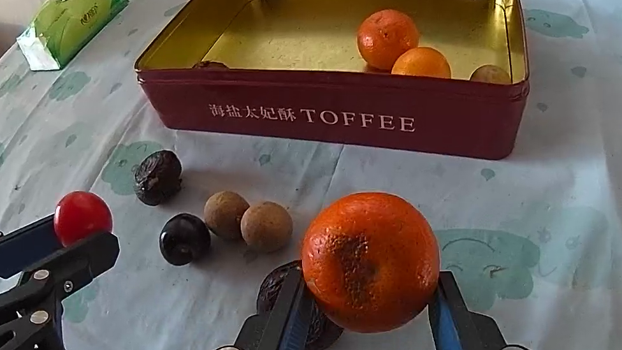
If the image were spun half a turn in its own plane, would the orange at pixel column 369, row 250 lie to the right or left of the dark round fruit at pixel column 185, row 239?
Left

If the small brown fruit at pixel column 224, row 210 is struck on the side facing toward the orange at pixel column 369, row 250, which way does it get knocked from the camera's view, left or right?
Left

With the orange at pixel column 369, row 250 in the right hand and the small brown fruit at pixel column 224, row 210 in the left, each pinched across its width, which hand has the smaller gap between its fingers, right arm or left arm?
Left arm

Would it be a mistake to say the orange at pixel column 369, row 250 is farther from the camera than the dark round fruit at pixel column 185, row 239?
Yes

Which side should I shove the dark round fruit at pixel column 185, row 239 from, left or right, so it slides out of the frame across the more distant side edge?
Left

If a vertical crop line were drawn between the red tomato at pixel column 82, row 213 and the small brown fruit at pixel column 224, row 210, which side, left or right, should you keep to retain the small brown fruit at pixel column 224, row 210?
Right

